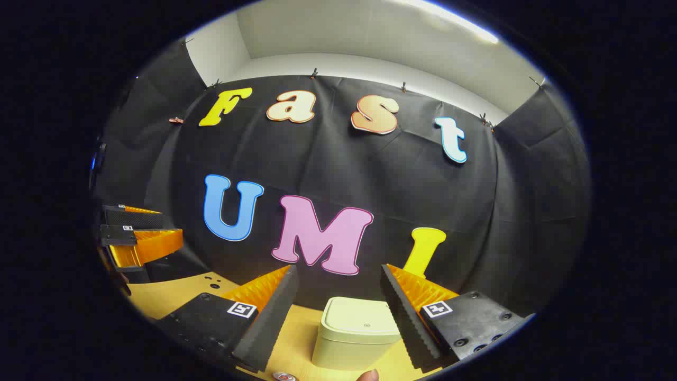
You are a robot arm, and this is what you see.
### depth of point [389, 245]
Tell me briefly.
It's about 60.0 cm away.

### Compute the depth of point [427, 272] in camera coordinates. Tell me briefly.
I'd estimate 58.5 cm.

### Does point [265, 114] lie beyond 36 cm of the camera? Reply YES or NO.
YES

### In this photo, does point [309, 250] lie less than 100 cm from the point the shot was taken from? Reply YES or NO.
YES

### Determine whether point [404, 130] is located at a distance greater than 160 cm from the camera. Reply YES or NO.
NO

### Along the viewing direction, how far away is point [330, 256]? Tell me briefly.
About 60.8 cm from the camera.

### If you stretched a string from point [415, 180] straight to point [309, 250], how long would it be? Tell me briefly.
I get 51.8 cm.

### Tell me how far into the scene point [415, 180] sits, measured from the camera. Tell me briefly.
Close to 61.7 cm.

